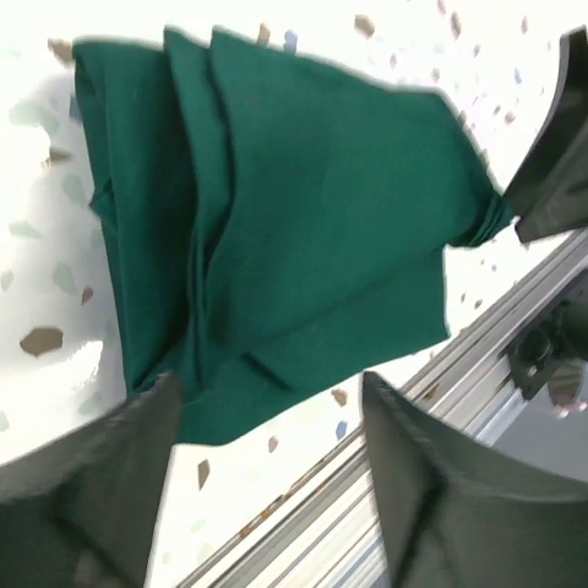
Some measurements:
Check whether the green cloth at [282, 199] sits less than 4 cm away from the jaw tips. -> No.
